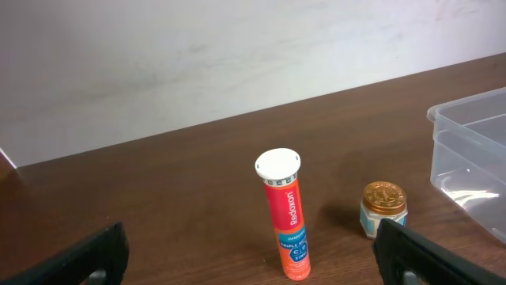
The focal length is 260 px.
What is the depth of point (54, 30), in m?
0.499
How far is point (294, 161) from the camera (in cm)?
18.0
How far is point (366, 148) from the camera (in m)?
0.408
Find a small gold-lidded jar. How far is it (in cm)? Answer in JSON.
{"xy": [383, 207], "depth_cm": 23.8}
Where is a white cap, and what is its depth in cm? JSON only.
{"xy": [277, 163], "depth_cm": 18.1}
